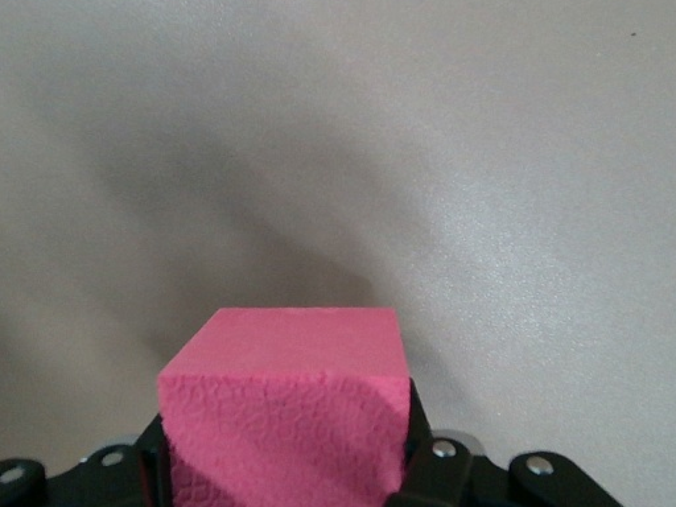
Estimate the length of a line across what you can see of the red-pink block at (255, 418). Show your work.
Actual size ≈ 5.6 cm
Edges: (163, 418), (407, 418)
Size in pixels = 407 − 163 = 244 px
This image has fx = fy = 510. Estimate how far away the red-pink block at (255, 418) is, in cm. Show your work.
Depth = focal length × actual size ÷ size in pixels = 510 × 5.6 ÷ 244 = 11.7 cm
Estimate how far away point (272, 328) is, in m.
0.148
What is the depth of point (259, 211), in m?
0.205
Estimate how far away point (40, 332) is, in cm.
21.3
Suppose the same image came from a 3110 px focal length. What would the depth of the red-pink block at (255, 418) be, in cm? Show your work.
Depth = focal length × actual size ÷ size in pixels = 3110 × 5.6 ÷ 244 = 71.4 cm
